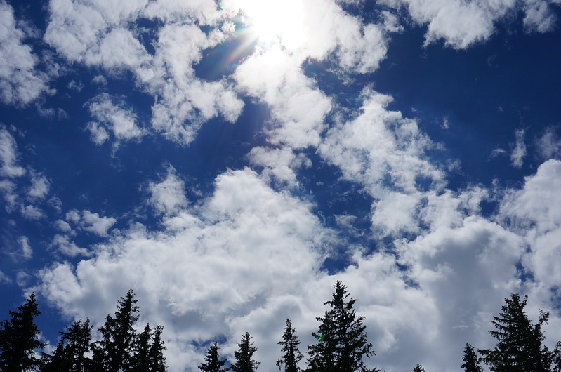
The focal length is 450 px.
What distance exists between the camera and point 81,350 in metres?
29.5

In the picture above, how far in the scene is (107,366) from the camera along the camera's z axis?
24014mm

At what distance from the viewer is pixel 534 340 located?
24255 millimetres

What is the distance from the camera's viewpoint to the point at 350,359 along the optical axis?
26591 millimetres

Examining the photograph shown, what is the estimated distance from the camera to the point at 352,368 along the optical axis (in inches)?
1037

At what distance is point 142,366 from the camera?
26.0 meters

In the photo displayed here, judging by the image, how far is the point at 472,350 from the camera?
38.0 meters

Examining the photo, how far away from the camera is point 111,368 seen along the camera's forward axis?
2400cm

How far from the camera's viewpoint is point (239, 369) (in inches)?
1252
